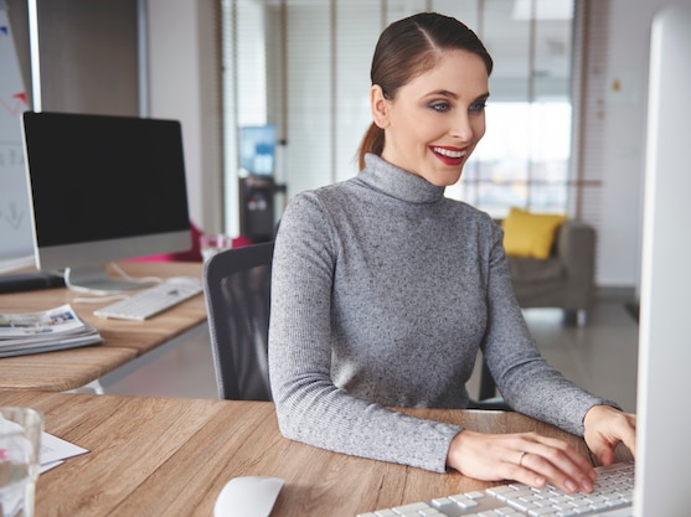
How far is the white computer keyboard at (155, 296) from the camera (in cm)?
217.5
